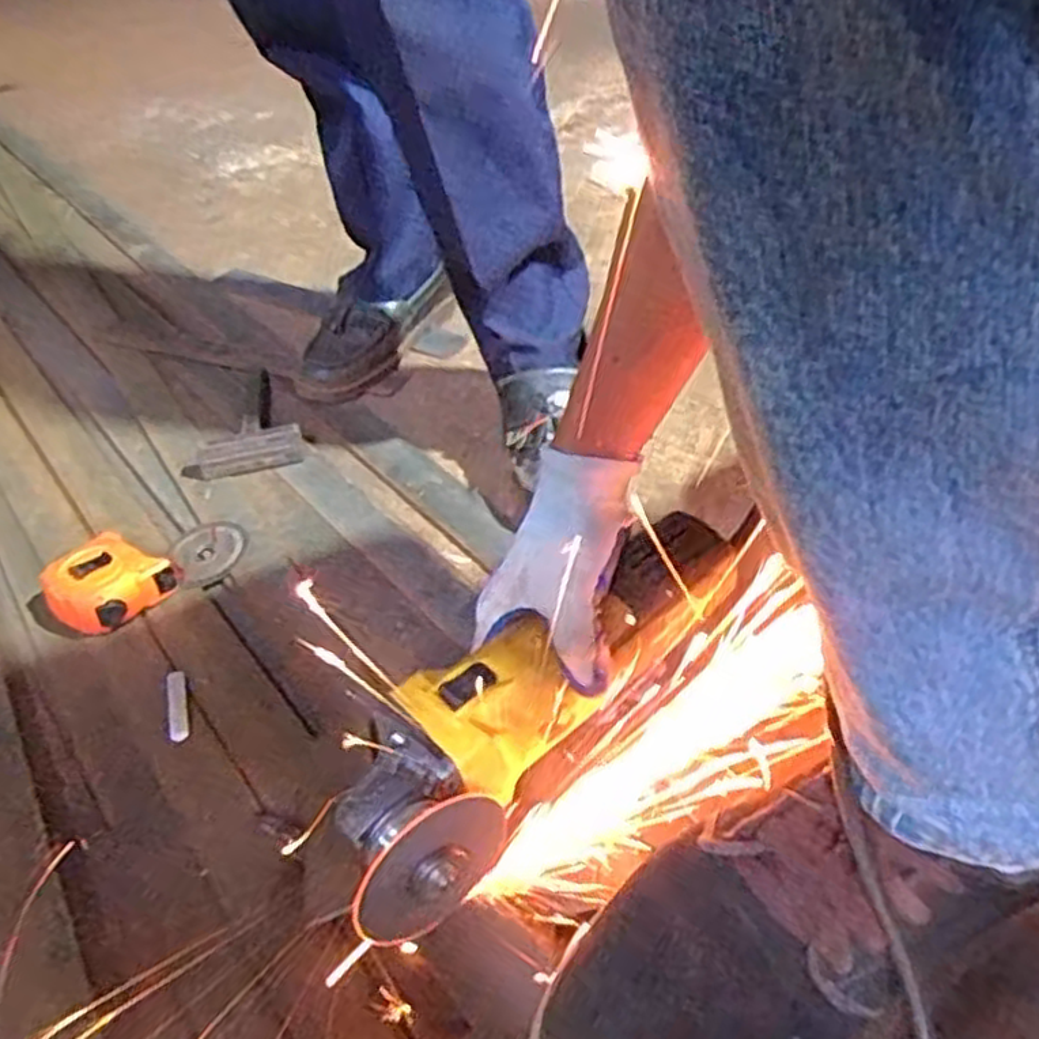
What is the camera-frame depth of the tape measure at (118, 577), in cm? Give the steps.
Edges: (61, 625), (171, 559)
Physical span across the line of sight ≈ 10.5 cm
Span in the image = sqrt((171 - 61)^2 + (625 - 559)^2) = 128 px
Focal length ≈ 910 px
Depth = focal length * physical span / span in the image = 910 * 10.5 / 128 = 74.6 cm
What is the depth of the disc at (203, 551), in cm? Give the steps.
Edges: (174, 565), (246, 532)
Physical span across the line of sight ≈ 6.9 cm
Span in the image = sqrt((246 - 174)^2 + (565 - 532)^2) = 79 px
Depth = focal length * physical span / span in the image = 910 * 6.9 / 79 = 79.5 cm
